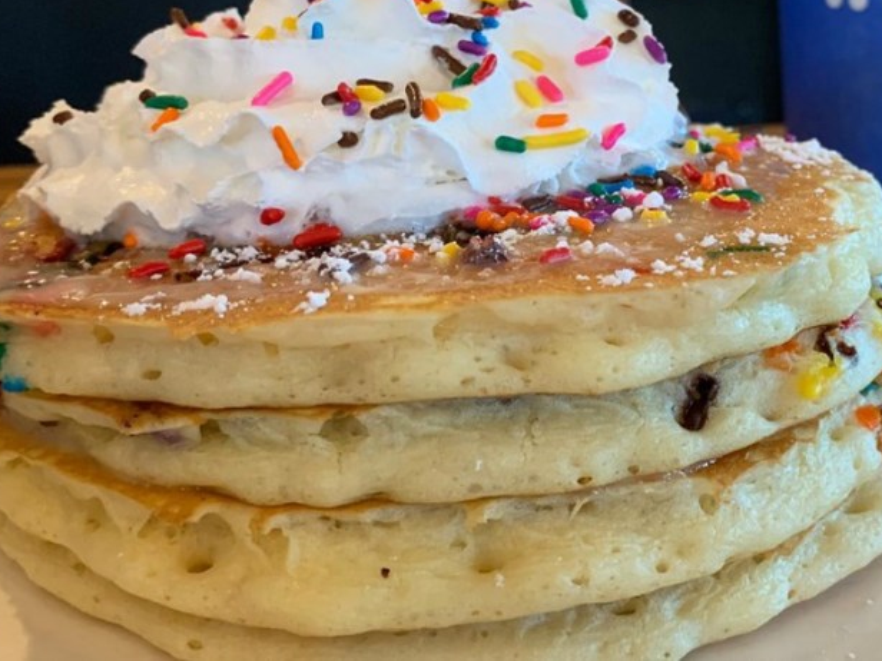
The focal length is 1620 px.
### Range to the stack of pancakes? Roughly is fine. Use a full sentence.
The distance between the lens and the stack of pancakes is 212 mm.

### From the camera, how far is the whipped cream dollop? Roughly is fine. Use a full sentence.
The whipped cream dollop is at a depth of 232 mm.

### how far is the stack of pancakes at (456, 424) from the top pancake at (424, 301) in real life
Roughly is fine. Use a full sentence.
The distance of the top pancake at (424, 301) from the stack of pancakes at (456, 424) is about 20 mm.

